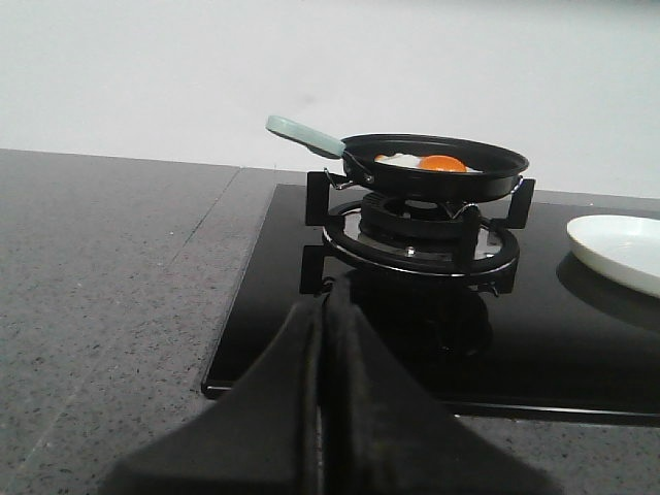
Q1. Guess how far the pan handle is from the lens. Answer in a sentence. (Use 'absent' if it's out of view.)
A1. The camera's distance to the pan handle comes out to 35.1 cm.

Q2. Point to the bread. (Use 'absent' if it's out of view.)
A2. absent

